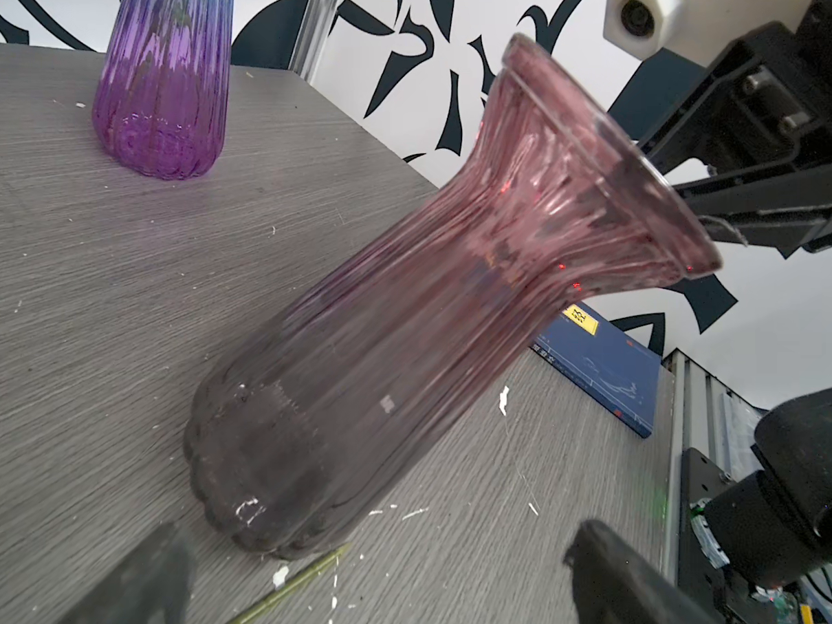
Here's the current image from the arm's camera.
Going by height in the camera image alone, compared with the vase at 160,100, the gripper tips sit lower.
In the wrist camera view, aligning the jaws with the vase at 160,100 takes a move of 168 mm to the left and 48 mm up.
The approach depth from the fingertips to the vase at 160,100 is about 333 mm.
